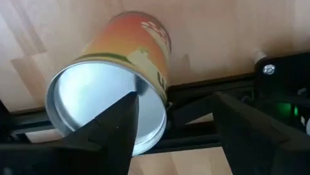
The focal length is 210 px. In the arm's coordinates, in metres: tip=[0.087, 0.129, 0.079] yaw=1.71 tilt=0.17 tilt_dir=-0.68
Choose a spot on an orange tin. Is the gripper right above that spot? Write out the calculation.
Orange tin: pixel (118, 88)
Spot straight below the gripper: (184, 42)
Gap right in the picture ≈ -0.035 m
Gap up in the picture ≈ 0.003 m
Picture right, in the arm's axes = (cos(yaw), sin(yaw)) = (cos(1.71), sin(1.71)) = (-0.139, 0.990)
Picture up, in the arm's axes = (-sin(yaw), cos(yaw)) = (-0.990, -0.139)
Move = gap right × picture right + gap up × picture up = -0.035 × (-0.139, 0.990) + 0.003 × (-0.990, -0.139) = (0.002, -0.035) m
Goal = tip + move = (0.087, 0.129) + (0.002, -0.035) = (0.089, 0.094) m
Length of the move = √(0.002² + (-0.035)²) = 0.035 m
Lined up (within 0.02 m)? 0.035 ≥ 0.02, so no
